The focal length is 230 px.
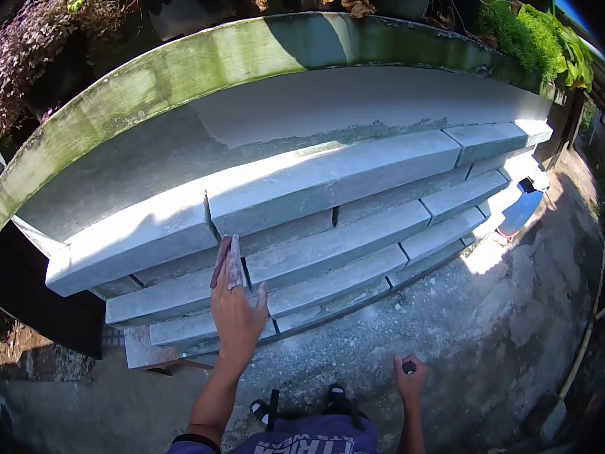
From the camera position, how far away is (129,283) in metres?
0.535

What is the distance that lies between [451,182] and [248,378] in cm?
153.5

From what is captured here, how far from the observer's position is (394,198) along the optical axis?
67.6 centimetres

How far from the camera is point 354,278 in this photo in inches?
34.17

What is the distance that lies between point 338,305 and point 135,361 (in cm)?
121.9

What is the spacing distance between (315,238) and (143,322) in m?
0.601

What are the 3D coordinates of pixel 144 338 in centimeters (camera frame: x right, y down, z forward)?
(-93.9, 67.0, 103.4)

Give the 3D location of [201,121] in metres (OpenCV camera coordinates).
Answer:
(-0.160, -0.171, 0.321)

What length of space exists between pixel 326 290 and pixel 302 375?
2.678ft

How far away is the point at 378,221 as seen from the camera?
2.237ft

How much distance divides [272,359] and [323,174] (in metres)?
1.323

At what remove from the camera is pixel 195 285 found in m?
0.582

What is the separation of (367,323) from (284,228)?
116.9 centimetres

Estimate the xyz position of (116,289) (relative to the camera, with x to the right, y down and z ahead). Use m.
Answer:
(-0.563, 0.190, 0.520)

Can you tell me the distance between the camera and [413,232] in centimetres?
94.0

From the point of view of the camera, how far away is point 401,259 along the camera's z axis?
2.950 ft

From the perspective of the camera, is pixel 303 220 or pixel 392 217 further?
pixel 392 217

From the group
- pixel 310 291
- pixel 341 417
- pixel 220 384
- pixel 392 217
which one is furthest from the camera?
pixel 310 291

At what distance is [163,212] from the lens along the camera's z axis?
1.277ft

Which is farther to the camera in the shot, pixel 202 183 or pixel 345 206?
pixel 345 206

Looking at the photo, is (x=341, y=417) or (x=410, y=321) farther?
(x=410, y=321)

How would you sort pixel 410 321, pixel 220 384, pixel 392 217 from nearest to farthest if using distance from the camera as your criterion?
1. pixel 220 384
2. pixel 392 217
3. pixel 410 321

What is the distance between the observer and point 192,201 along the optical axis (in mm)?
402
